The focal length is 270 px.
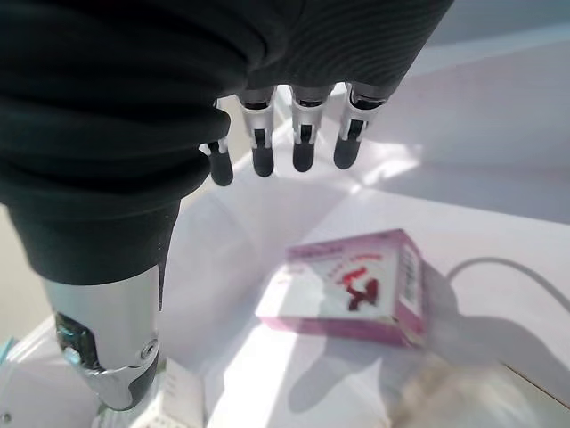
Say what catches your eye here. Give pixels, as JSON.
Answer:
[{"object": "pink box", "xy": [352, 289]}]

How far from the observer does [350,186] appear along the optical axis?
12.24 inches

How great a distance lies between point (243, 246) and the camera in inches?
10.90

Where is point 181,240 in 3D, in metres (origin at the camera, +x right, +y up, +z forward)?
(-0.093, -0.023, 0.255)

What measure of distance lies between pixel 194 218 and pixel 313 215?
125mm

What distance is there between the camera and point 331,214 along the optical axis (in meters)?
0.306

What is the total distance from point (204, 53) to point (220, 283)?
0.240 metres

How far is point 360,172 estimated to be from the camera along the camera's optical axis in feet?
1.019

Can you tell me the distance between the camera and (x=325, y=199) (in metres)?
0.305

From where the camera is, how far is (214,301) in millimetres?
266

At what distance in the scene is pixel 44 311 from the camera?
45.9 centimetres

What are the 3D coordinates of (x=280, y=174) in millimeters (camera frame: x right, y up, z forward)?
(-1, 42, 282)

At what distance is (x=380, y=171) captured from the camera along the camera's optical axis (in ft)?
0.990
